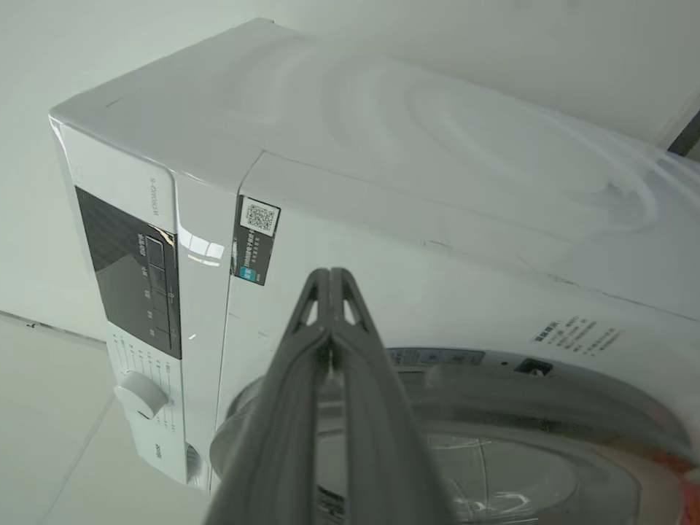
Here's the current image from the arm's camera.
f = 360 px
between the spot at 29,461 and the spot at 377,272 which is further from camera
Answer in a sentence.
The spot at 29,461 is further.
How far is the spot at 377,272 away from the spot at 19,74? No need to be exact. Tell me briefly.
roughly 106 cm
How far off is the spot at 359,41 from whoever took this picture? No need to be exact. Tell me briefly.
Looks like 65 cm.
How far away from the viewer does the spot at 588,343 sit? No need to be exact. Tell me briefly.
Close to 25 cm.
Camera-to-spot at 129,324 range? No need to be exact. Tell me briefly.
32 cm or so.
What's the range from the camera to the spot at 423,18? No need to be exact. Tell me briefly.
Looks like 63 cm.
how about the spot at 19,74, is it farther than 200 cm from the camera
Answer yes or no.
no
distance from the spot at 423,18 to the spot at 29,461? No need to be exact. Tell me briefly.
About 163 cm, straight-line.
